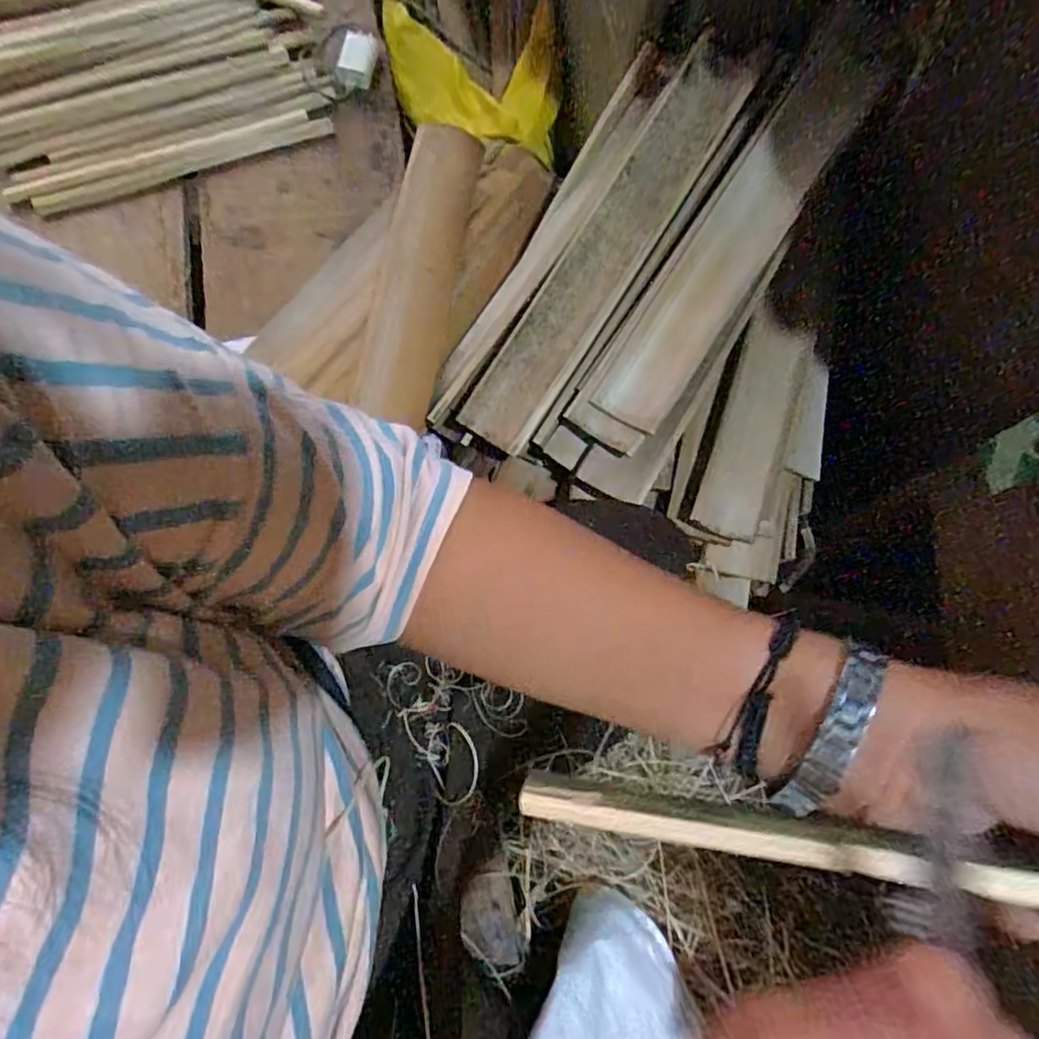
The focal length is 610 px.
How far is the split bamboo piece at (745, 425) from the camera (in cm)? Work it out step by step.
Edges: (787, 330), (723, 536)
True size ≈ 21.1 cm
Size in pixels = √((787 − 723)² + (536 − 330)²) = 216 px
Distance from the camera = focal length × true size / size in pixels = 610 × 21.1 / 216 = 59.6 cm
